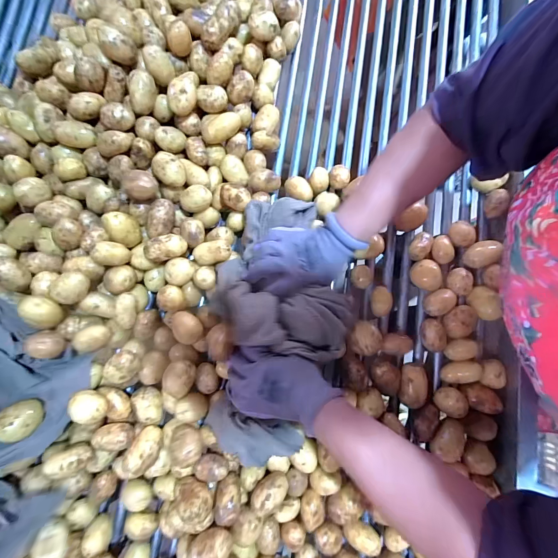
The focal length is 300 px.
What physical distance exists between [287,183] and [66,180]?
0.316 m

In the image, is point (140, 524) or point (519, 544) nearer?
point (519, 544)

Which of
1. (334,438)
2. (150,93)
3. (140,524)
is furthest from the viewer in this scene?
(150,93)

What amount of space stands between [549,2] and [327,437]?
0.416 meters

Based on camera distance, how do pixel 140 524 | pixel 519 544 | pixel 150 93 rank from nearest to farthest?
pixel 519 544, pixel 140 524, pixel 150 93

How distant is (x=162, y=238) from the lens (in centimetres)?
40.9

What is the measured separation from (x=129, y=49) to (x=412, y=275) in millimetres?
522

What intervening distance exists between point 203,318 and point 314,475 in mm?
255

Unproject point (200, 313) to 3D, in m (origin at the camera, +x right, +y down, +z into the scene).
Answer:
(-0.109, 0.048, 0.419)

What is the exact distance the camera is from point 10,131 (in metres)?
0.417

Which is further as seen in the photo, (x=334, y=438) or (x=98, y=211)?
(x=98, y=211)

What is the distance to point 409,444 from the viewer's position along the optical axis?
0.990 ft

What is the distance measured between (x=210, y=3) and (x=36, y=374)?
600 millimetres

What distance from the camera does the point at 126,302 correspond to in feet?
1.316

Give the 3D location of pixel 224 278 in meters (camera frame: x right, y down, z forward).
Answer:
(-0.073, 0.000, 0.410)

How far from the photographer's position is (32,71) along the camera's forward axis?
450mm

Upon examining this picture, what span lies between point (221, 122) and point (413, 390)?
47.2 centimetres

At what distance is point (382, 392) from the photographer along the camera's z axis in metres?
0.412

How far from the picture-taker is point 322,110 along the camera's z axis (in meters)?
0.849

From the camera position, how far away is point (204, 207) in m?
0.433

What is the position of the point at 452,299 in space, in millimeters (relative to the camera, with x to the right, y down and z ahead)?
(248, 29, 430)

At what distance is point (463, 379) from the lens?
0.415 metres

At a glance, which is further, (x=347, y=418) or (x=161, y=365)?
(x=161, y=365)
